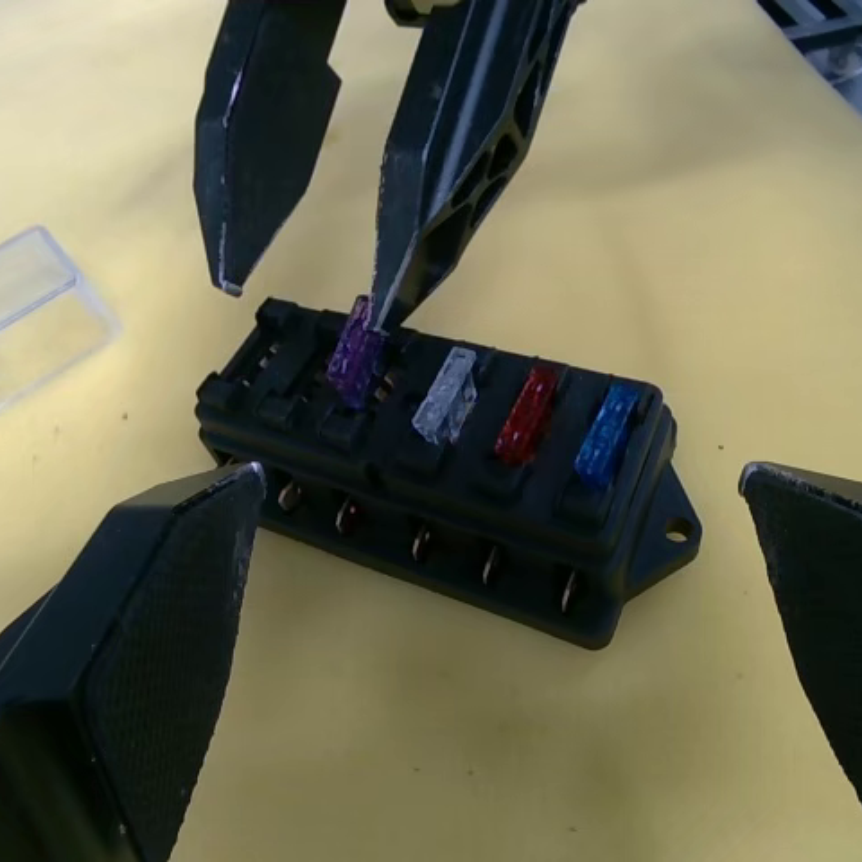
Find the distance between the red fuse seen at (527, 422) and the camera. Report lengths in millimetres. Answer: I'd say 132 millimetres.
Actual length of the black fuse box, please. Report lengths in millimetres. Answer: I'd say 104 millimetres.
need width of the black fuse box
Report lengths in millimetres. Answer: Close to 50 millimetres.
